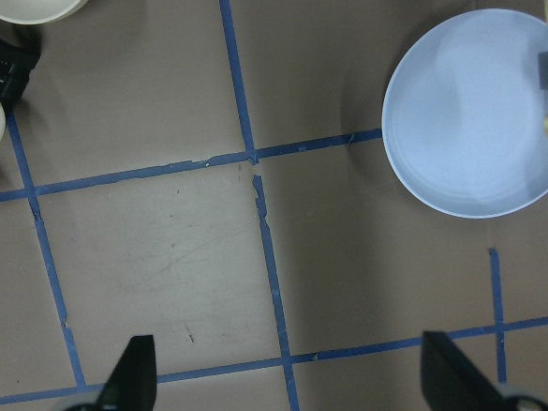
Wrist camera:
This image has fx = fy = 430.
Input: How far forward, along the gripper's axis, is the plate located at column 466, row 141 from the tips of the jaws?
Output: 29.6 centimeters
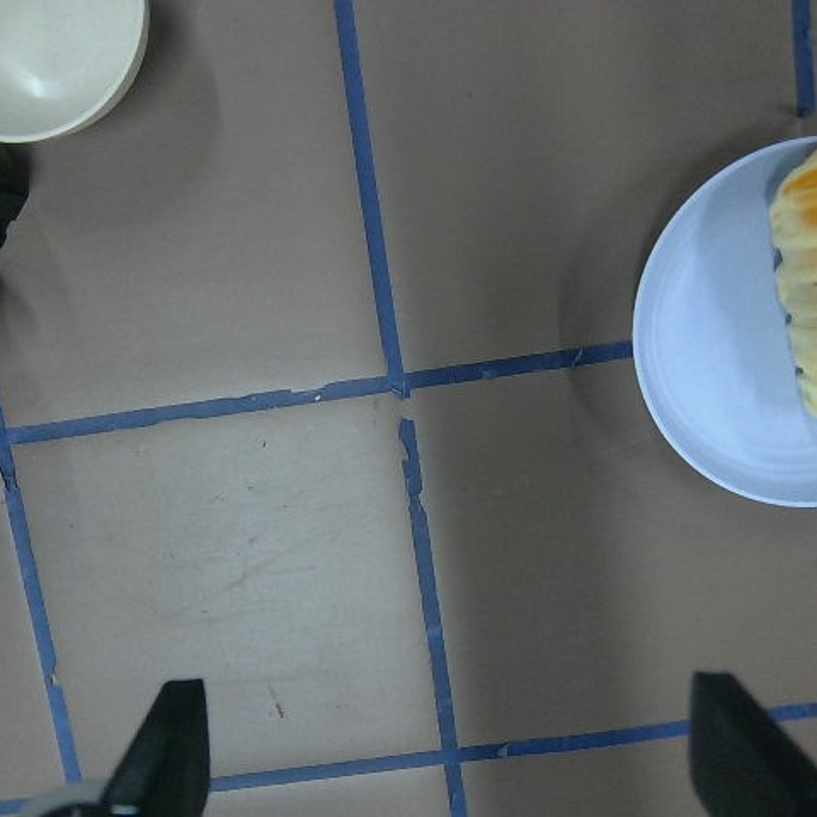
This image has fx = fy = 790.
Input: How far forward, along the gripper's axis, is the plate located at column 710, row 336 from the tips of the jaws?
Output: 29.9 centimeters
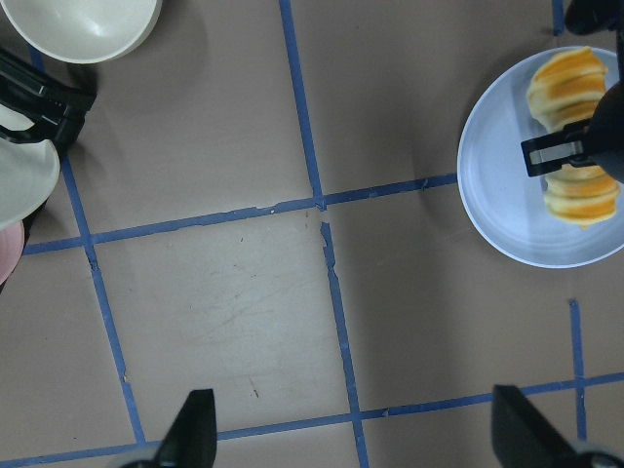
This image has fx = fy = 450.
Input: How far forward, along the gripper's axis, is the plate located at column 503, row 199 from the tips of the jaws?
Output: 28.9 centimeters
